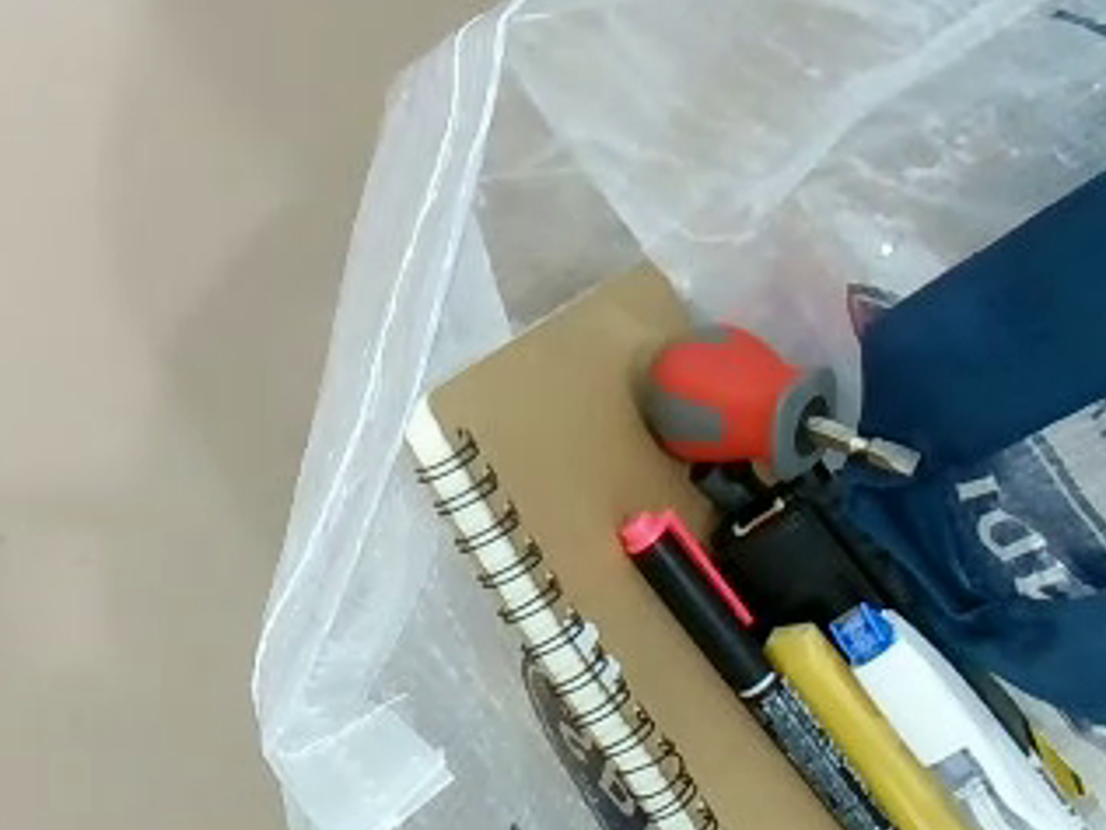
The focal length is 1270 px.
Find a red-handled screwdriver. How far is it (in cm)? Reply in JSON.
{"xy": [754, 407], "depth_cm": 26.4}
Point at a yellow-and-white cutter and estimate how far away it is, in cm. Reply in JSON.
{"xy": [967, 821], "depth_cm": 26.7}
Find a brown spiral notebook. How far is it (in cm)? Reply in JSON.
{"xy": [666, 761], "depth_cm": 24.3}
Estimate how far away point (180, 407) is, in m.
0.343
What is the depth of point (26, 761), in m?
0.345
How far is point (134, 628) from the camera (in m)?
0.345
